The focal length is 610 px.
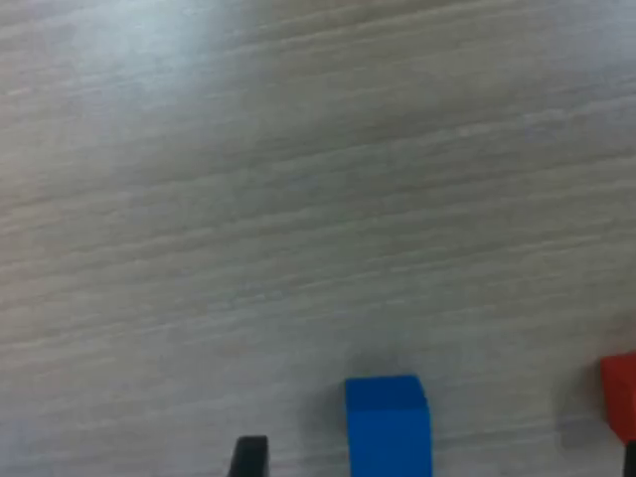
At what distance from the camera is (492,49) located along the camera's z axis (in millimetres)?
189

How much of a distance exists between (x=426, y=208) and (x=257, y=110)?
0.207 ft

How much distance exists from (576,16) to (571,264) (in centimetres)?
7.7

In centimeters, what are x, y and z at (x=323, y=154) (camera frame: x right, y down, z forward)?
(0.2, -2.8, 19.7)

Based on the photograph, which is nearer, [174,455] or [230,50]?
[230,50]

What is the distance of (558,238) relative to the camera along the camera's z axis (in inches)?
7.84

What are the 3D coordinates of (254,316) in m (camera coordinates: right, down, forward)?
(-0.021, 0.026, 0.208)

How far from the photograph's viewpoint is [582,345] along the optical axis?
206 mm

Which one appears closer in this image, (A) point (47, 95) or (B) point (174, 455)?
(A) point (47, 95)

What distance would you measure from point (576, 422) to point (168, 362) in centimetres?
14.2

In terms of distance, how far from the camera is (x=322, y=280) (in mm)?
205

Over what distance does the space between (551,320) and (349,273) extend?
0.069m

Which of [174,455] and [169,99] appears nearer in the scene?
[169,99]

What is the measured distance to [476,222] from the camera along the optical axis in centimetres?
19.9

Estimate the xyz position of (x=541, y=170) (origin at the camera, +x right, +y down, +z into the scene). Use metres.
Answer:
(0.072, -0.022, 0.195)

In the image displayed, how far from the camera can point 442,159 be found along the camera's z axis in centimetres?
19.6

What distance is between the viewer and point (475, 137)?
0.194 m

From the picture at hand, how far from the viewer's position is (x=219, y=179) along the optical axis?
20.0 cm

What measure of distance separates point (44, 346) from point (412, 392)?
0.417 ft

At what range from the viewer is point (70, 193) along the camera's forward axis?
202 mm

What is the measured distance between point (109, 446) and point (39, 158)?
10.4cm
